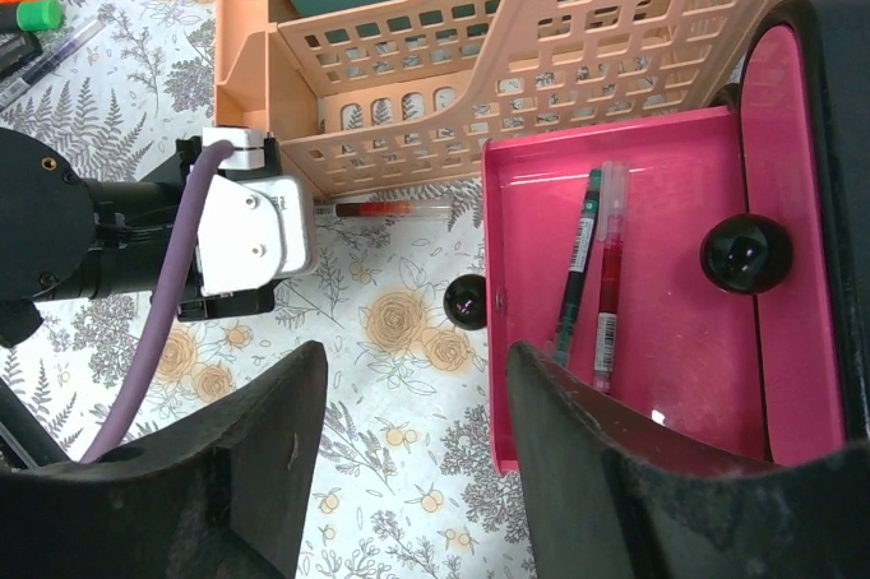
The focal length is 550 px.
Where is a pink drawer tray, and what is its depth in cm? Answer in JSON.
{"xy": [689, 394], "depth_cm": 27.3}
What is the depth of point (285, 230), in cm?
22.6
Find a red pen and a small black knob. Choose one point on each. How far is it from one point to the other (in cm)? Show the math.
Red pen: pixel (607, 279), depth ≈ 28.7 cm
Small black knob: pixel (463, 301), depth ≈ 29.2 cm
Gap in the image plane ≈ 7.6 cm
Depth gap = 29.2 - 28.7 = 0.5 cm
Distance = sqrt(gap in the image plane^2 + depth gap^2) = sqrt(7.6^2 + 0.5^2) = 7.6 cm
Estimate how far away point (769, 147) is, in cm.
21.1
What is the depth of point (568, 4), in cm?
23.2
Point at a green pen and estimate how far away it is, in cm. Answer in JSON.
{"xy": [577, 260], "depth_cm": 29.3}
